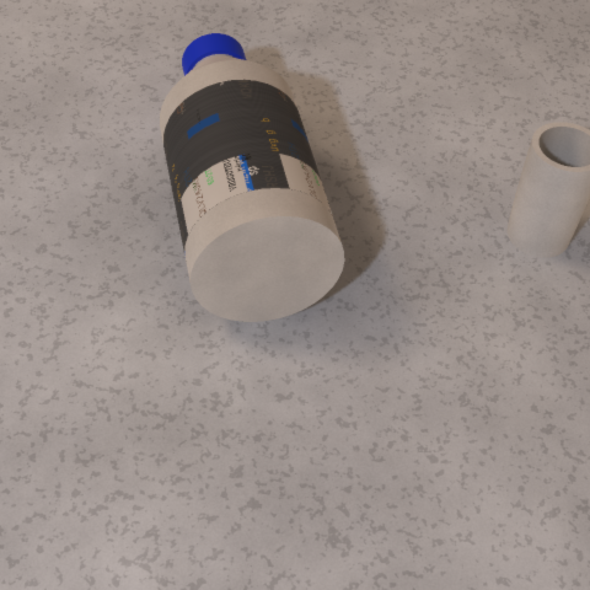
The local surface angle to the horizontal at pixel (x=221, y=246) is 90°.
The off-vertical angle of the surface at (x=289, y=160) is 63°.
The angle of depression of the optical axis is 50°.
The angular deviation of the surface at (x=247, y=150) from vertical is 85°.
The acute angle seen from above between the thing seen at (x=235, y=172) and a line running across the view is 78°.
